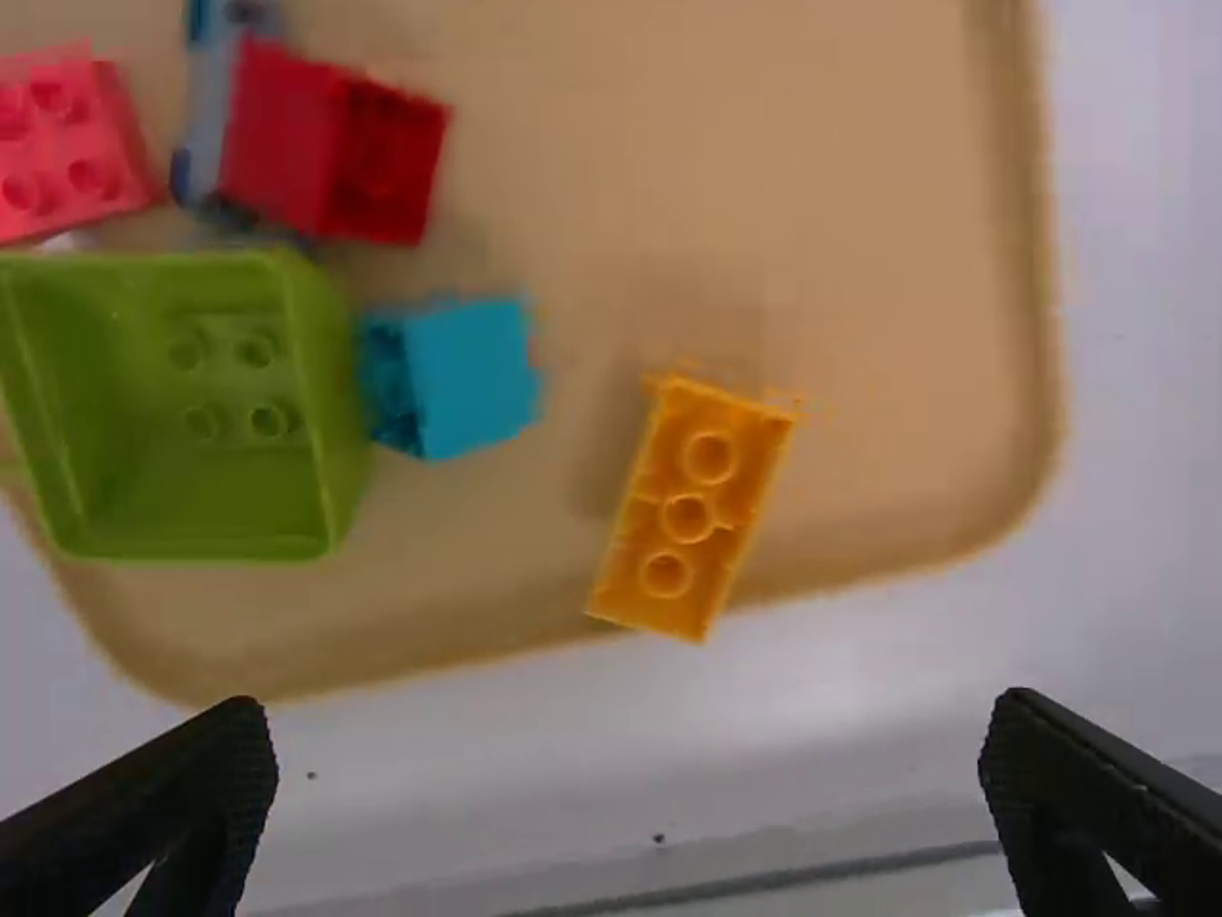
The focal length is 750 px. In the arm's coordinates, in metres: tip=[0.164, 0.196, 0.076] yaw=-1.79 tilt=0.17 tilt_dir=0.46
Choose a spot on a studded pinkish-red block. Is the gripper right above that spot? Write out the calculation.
Studded pinkish-red block: pixel (69, 149)
Spot straight below the gripper: (668, 494)
Offset right in the image ≈ -0.132 m
Offset up in the image ≈ 0.078 m
Image right, in the arm's axes = (cos(yaw), sin(yaw)) = (cos(-1.79), sin(-1.79)) = (-0.217, -0.976)
Image up, in the arm's axes = (-sin(yaw), cos(yaw)) = (0.976, -0.217)
Move = offset right · image right + offset up · image up = -0.132 · (-0.217, -0.976) + 0.078 · (0.976, -0.217) = (0.105, 0.112) m
New position = tip + move = (0.164, 0.196) + (0.105, 0.112) = (0.269, 0.308) m
Distance to move = √(0.105² + 0.112²) = 0.154 m
Lined up (within 0.02 m)? 0.154 ≥ 0.02, so no
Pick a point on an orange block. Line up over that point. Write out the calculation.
Orange block: pixel (694, 503)
Spot straight below the gripper: (668, 494)
Offset right in the image ≈ 0.006 m
Offset up in the image ≈ -0.003 m
Image right, in the arm's axes = (cos(yaw), sin(yaw)) = (cos(-1.79), sin(-1.79)) = (-0.217, -0.976)
Image up, in the arm's axes = (-sin(yaw), cos(yaw)) = (0.976, -0.217)
Move = offset right · image right + offset up · image up = 0.006 · (-0.217, -0.976) + (-0.003) · (0.976, -0.217) = (-0.004, -0.005) m
New position = tip + move = (0.164, 0.196) + (-0.004, -0.005) = (0.160, 0.191) m
Distance to move = √((-0.004)² + (-0.005)²) = 0.006 m
Already lined up (within 0.02 m)? 0.006 < 0.02, so yes
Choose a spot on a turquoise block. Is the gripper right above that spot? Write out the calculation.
Turquoise block: pixel (457, 377)
Spot straight below the gripper: (668, 494)
Offset right in the image ≈ -0.047 m
Offset up in the image ≈ 0.028 m
Image right, in the arm's axes = (cos(yaw), sin(yaw)) = (cos(-1.79), sin(-1.79)) = (-0.217, -0.976)
Image up, in the arm's axes = (-sin(yaw), cos(yaw)) = (0.976, -0.217)
Move = offset right · image right + offset up · image up = -0.047 · (-0.217, -0.976) + 0.028 · (0.976, -0.217) = (0.038, 0.040) m
New position = tip + move = (0.164, 0.196) + (0.038, 0.040) = (0.202, 0.236) m
Distance to move = √(0.038² + 0.040²) = 0.055 m
Lined up (within 0.02 m)? 0.055 ≥ 0.02, so no
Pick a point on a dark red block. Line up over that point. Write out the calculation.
Dark red block: pixel (331, 149)
Spot straight below the gripper: (668, 494)
Offset right in the image ≈ -0.066 m
Offset up in the image ≈ 0.075 m
Image right, in the arm's axes = (cos(yaw), sin(yaw)) = (cos(-1.79), sin(-1.79)) = (-0.217, -0.976)
Image up, in the arm's axes = (-sin(yaw), cos(yaw)) = (0.976, -0.217)
Move = offset right · image right + offset up · image up = -0.066 · (-0.217, -0.976) + 0.075 · (0.976, -0.217) = (0.088, 0.048) m
New position = tip + move = (0.164, 0.196) + (0.088, 0.048) = (0.252, 0.244) m
Distance to move = √(0.088² + 0.048²) = 0.100 m
Already lined up (within 0.02 m)? 0.100 ≥ 0.02, so no
